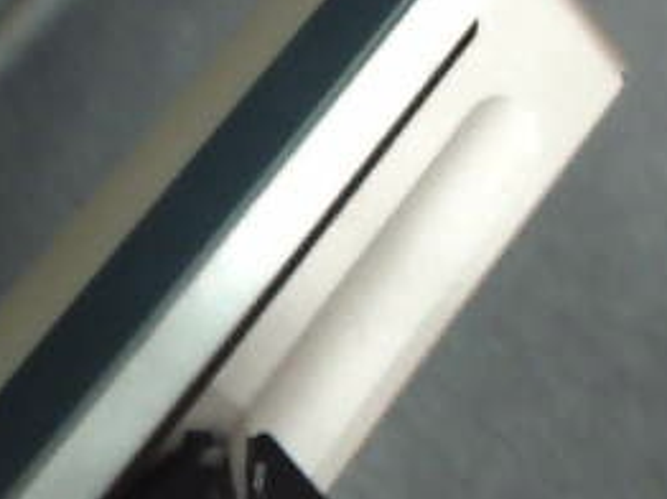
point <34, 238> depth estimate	286 mm
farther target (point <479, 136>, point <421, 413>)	point <421, 413>
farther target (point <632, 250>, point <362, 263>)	point <632, 250>
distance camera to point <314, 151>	106 mm
